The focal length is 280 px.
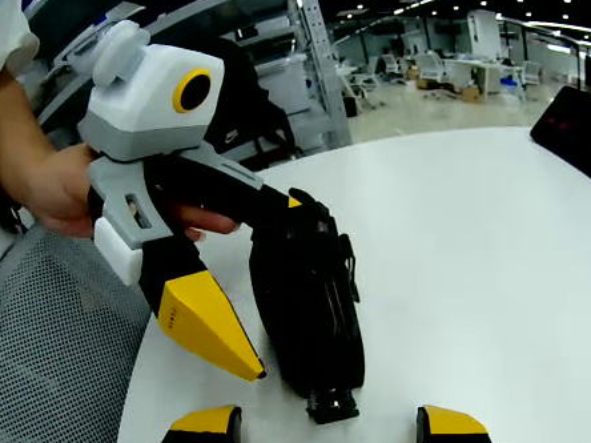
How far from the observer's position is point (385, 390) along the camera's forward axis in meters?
0.126

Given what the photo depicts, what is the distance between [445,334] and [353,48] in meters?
5.890

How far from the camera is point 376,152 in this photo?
430 mm

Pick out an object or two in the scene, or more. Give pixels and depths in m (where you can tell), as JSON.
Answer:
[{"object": "mesh chair", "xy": [32, 370]}, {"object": "tape measure", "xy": [313, 290], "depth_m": 0.129}]

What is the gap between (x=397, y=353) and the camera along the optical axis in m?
0.143

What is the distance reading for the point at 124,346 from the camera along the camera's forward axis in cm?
22.6

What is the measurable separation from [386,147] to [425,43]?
582.0 centimetres

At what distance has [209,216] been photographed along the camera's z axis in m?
0.185

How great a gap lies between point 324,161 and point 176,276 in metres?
0.386

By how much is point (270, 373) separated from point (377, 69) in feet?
19.036

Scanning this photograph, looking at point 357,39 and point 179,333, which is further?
point 357,39

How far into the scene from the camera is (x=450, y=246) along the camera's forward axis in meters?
0.202

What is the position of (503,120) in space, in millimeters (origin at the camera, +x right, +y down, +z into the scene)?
(2039, -1153, 2172)

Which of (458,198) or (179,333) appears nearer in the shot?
(179,333)

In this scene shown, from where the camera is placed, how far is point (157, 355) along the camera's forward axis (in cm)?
19.7

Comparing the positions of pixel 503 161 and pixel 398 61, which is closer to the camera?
pixel 503 161

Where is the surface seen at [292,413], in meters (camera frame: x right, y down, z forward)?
(-0.005, 0.104, 0.129)

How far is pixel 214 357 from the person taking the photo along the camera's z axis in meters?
0.094
